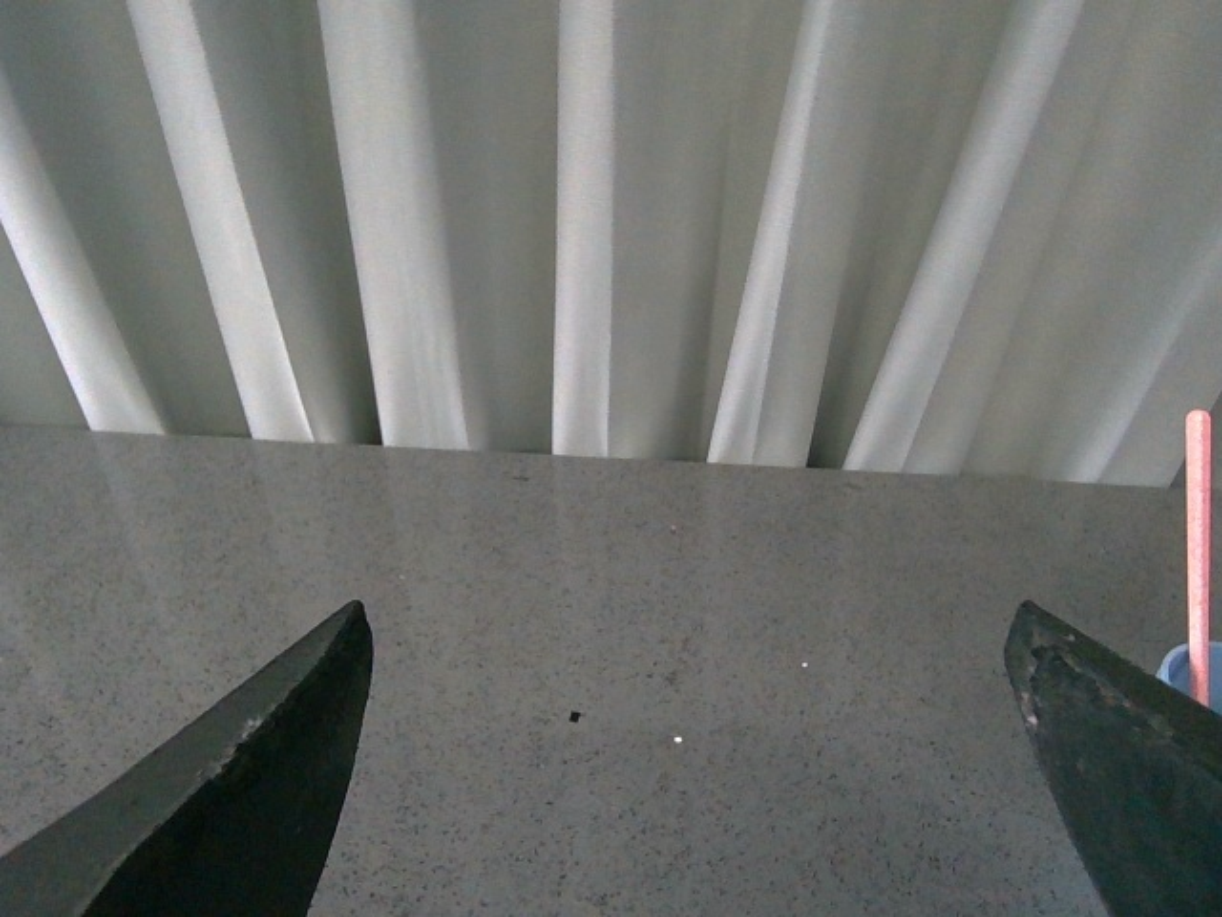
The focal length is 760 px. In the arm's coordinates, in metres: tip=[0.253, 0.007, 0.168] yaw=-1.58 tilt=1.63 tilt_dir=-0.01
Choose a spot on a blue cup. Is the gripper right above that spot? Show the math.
Blue cup: at (1173, 660)
Where the gripper would land: below the picture
Error right in the picture ~ 0.249 m
Error up in the picture ~ 0.183 m
Picture right, in the arm's axes = (cos(yaw), sin(yaw)) = (cos(-1.58), sin(-1.58)) = (-0.009, -1.000)
Picture up, in the arm's axes = (-sin(yaw), cos(yaw)) = (1.000, -0.009)
Move = error right * picture right + error up * picture up = 0.249 * (-0.009, -1.000) + 0.183 * (1.000, -0.009) = (0.181, -0.251) m
Target = tip + move = (0.253, 0.007) + (0.181, -0.251) = (0.434, -0.244) m
Distance to move = sqrt(0.181**2 + (-0.251)**2) = 0.309 m
Lined up (within 0.02 m)? 0.309 >= 0.02, so no
